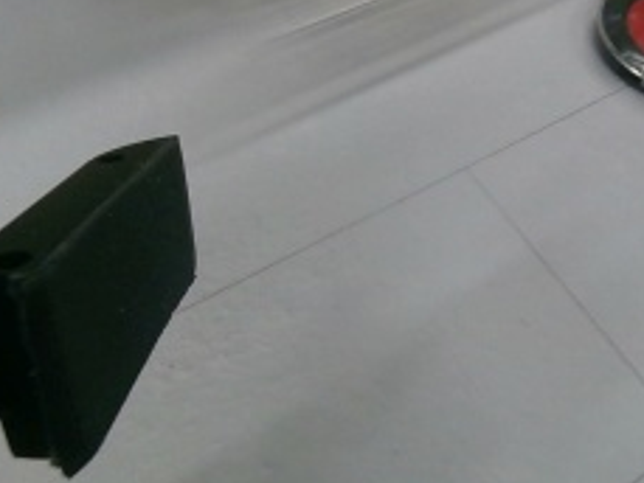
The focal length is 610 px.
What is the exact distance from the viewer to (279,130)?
7.49 inches

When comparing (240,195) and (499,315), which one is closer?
(499,315)

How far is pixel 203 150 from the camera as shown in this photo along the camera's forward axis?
189 mm

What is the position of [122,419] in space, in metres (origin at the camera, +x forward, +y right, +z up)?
(0.151, -0.045, -0.041)

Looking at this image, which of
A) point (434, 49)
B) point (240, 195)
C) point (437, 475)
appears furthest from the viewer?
point (434, 49)

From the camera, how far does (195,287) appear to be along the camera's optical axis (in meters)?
0.17

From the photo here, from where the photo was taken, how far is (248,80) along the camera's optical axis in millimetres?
203

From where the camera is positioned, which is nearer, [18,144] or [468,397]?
[468,397]

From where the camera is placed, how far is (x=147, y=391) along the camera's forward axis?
0.15 meters

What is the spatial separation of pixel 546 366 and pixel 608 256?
0.123 ft

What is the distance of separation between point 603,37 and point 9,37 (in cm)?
20.0

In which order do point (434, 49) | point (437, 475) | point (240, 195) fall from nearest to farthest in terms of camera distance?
point (437, 475) < point (240, 195) < point (434, 49)

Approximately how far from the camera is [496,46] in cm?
20.2

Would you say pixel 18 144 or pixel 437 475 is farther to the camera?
pixel 18 144

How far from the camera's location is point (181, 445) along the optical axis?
0.480 ft

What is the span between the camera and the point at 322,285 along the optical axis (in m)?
0.16

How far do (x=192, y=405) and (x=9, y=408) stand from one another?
0.264 feet

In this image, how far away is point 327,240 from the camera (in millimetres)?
169

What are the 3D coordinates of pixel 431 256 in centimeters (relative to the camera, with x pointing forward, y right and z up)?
(16.4, 3.0, -0.4)

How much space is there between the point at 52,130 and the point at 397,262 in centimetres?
11.4

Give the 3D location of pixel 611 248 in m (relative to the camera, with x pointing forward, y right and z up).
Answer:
(0.160, 0.080, -0.002)

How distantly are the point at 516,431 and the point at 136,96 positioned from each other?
151 mm

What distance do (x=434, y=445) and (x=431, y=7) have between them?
152 mm
